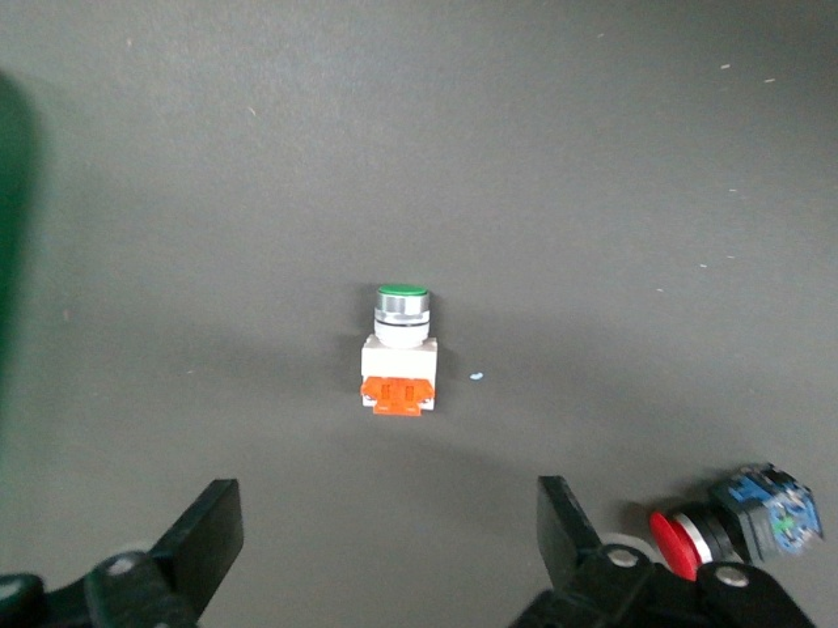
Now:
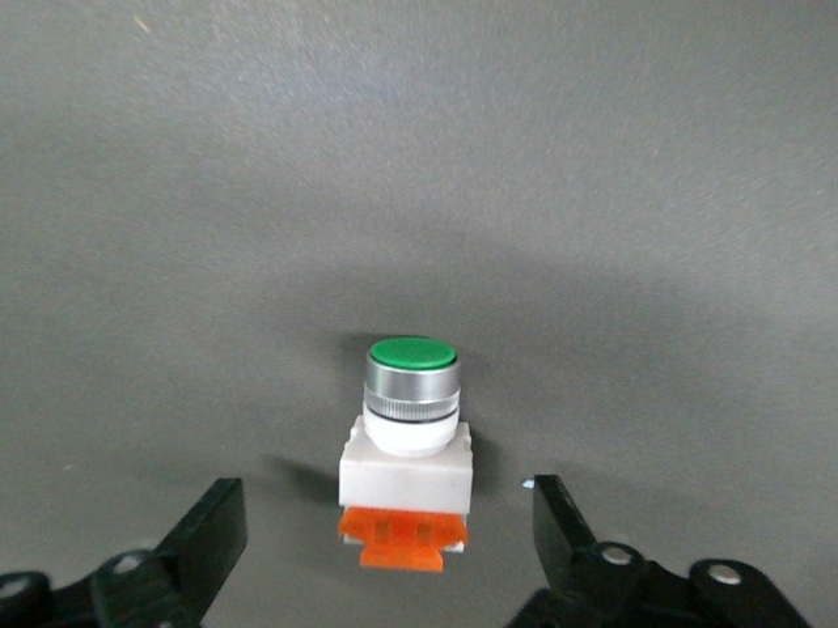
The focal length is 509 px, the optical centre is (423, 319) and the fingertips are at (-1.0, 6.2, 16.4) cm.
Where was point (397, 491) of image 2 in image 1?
[394, 365]
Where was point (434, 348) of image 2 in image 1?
[415, 287]
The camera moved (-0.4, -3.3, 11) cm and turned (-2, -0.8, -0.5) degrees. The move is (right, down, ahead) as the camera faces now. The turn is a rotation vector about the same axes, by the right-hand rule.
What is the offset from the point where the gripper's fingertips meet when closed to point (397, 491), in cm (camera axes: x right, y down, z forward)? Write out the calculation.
Same point in image 1: (394, 365)
Lens distortion: small
Without the rotation = (394, 365) rotated by (2, 0.8, 0.5) degrees = (401, 347)
Shift in y = 347 − 491 = -144 px
Pixels from centre = 347 − 319 = 28 px
Depth = (focal length × move down − pixels from centre × move ahead) ÷ shift = (509 × (-3.3) − 28 × 11) ÷ (-144) = (-1679.7 − 308) ÷ (-144) = -1987.7 ÷ (-144) = 13.8 cm
Right of the camera = (x − centre x) × depth ÷ focal length = (397 − 423) × 13.8 ÷ 509 = -0.7 cm
Down from the camera = (y − centre y) × depth ÷ focal length = (491 − 319) × 13.8 ÷ 509 = 4.7 cm
From the fingertips = (right, down, depth) − fingertips = (-0.7, 4.7, 13.8) − (-1.0, 6.2, 16.4) = (0.3, -1.5, -2.6) cm
Between the fingers? maybe
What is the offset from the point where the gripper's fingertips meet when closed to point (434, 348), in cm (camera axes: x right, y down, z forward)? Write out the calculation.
Same point in image 1: (415, 287)
Lens distortion: small
Without the rotation = (415, 287) rotated by (2, 0.8, 0.5) degrees = (422, 269)
Shift in y = 269 − 348 = -79 px
Pixels from centre = 269 − 319 = -50 px
Depth = (focal length × move down − pixels from centre × move ahead) ÷ shift = (509 × (-3.3) − (-50) × 11) ÷ (-79) = (-1679.7 − (-550)) ÷ (-79) = -1129.7 ÷ (-79) = 14.3 cm
Right of the camera = (x − centre x) × depth ÷ focal length = (434 − 423) × 14.3 ÷ 509 = 0.3 cm
Down from the camera = (y − centre y) × depth ÷ focal length = (348 − 319) × 14.3 ÷ 509 = 0.8 cm
From the fingertips = (right, down, depth) − fingertips = (0.3, 0.8, 14.3) − (-1.0, 6.2, 16.4) = (1.3, -5.4, -2.1) cm
Between the fingers? no
